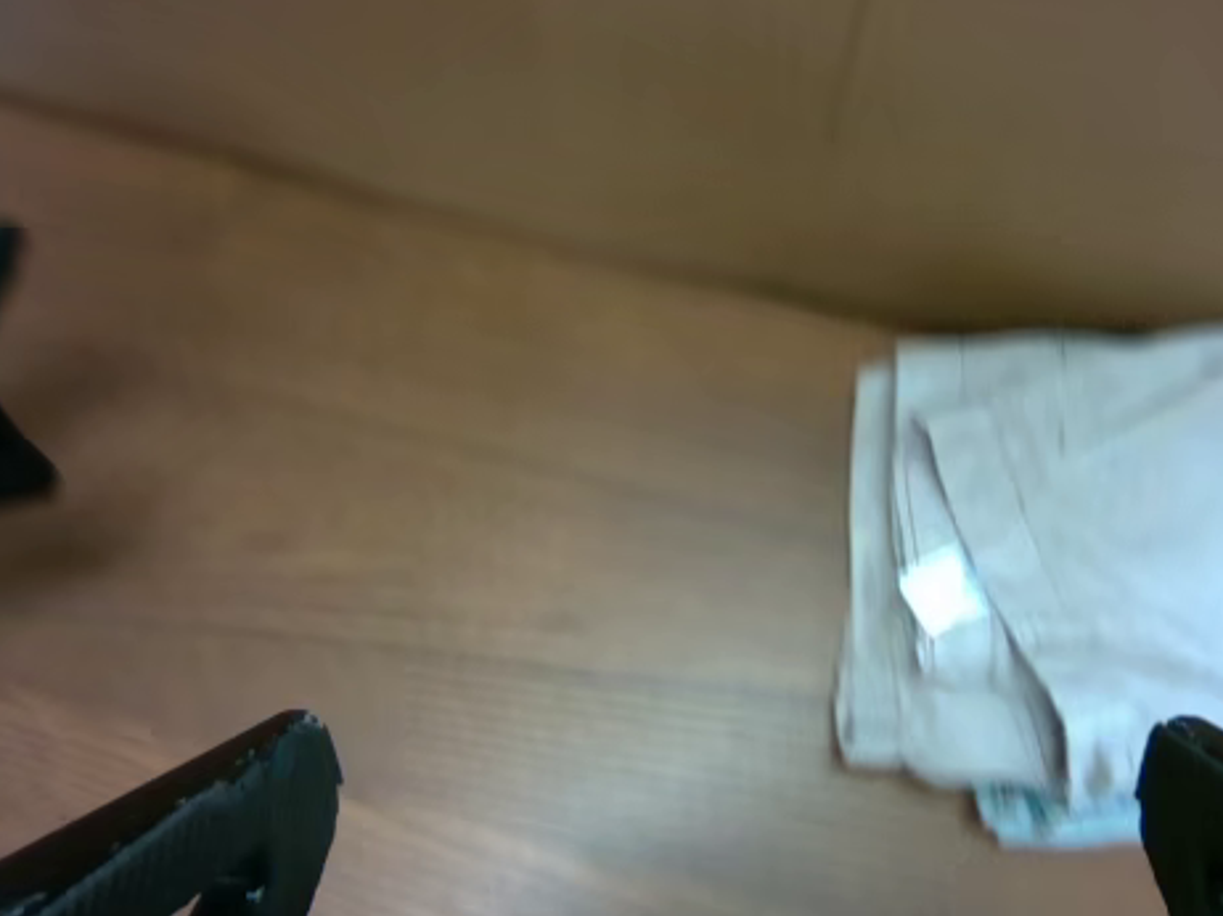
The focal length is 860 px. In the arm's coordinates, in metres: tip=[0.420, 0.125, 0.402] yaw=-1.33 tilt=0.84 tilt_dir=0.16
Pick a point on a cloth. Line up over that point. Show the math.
Cloth: pixel (1105, 586)
Going straight down, the gripper lands at: (674, 806)
Error right in the picture ≈ 0.220 m
Error up in the picture ≈ 0.107 m
Picture right, in the arm's axes = (cos(yaw), sin(yaw)) = (cos(-1.33), sin(-1.33)) = (0.238, -0.971)
Picture up, in the arm's axes = (-sin(yaw), cos(yaw)) = (0.971, 0.238)
Move = error right * picture right + error up * picture up = 0.220 * (0.238, -0.971) + 0.107 * (0.971, 0.238) = (0.156, -0.188) m
Target = tip + move = (0.420, 0.125) + (0.156, -0.188) = (0.576, -0.063) m
Length of the move = sqrt(0.156^2 + (-0.188)^2) = 0.244 m
Lined up before the move (within 0.02 m)? 0.244 >= 0.02, so no
